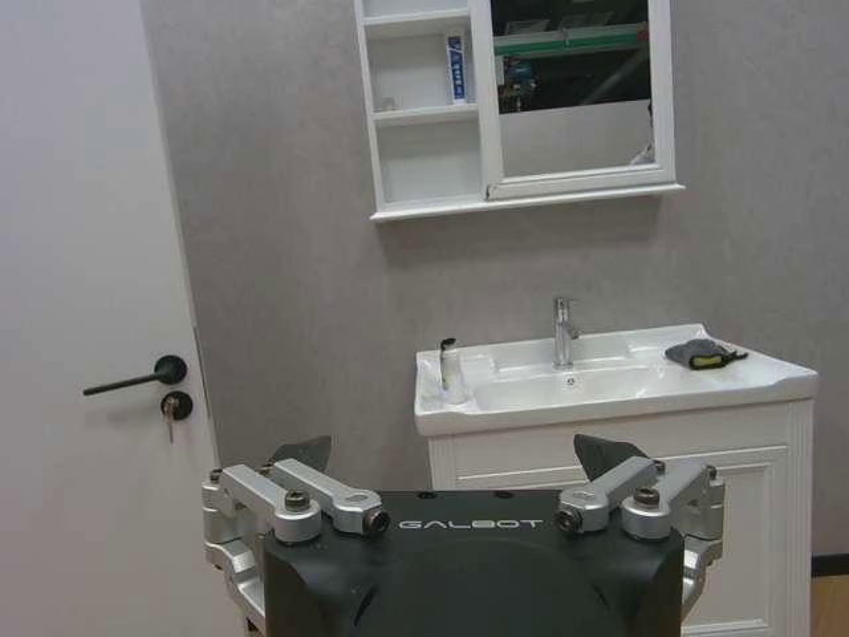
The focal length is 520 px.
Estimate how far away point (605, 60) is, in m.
1.26
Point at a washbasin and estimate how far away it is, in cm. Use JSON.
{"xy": [620, 377], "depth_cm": 133.4}
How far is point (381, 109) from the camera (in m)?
1.32
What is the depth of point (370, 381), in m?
1.47
